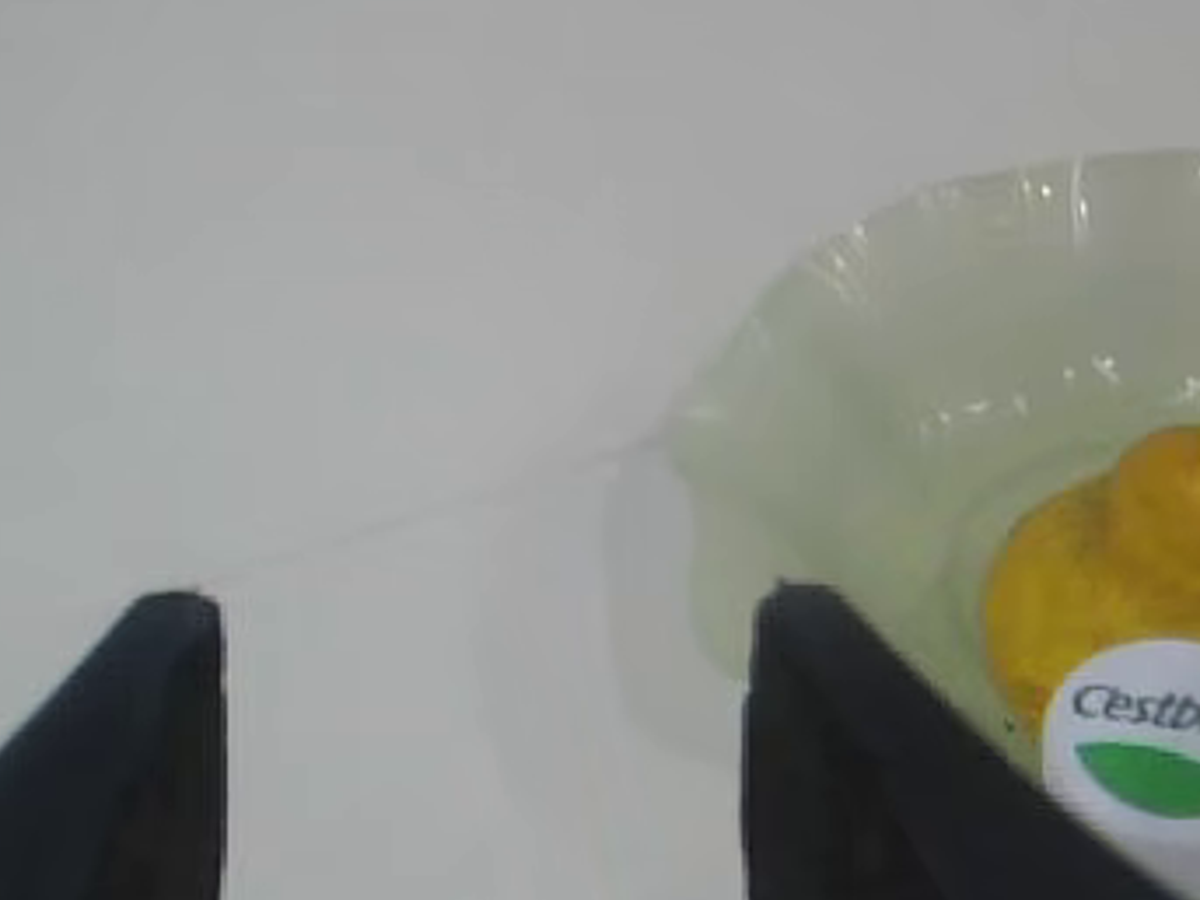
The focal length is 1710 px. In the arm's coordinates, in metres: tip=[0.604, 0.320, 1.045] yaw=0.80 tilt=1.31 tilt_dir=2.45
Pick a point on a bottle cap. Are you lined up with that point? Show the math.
Bottle cap: pixel (1184, 754)
Going straight down, the gripper lands: below the image
Gap right in the image ~ 0.064 m
Gap up in the image ~ 0.058 m
Image right, in the arm's axes = (cos(yaw), sin(yaw)) = (cos(0.80), sin(0.80)) = (0.697, 0.717)
Image up, in the arm's axes = (-sin(yaw), cos(yaw)) = (-0.717, 0.697)
Move = gap right * image right + gap up * image up = 0.064 * (0.697, 0.717) + 0.058 * (-0.717, 0.697) = (0.003, 0.086) m
Goal = tip + move = (0.604, 0.320) + (0.003, 0.086) = (0.607, 0.406) m
Length of the move = sqrt(0.003**2 + 0.086**2) = 0.086 m
Lined up (within 0.02 m)? 0.086 >= 0.02, so no
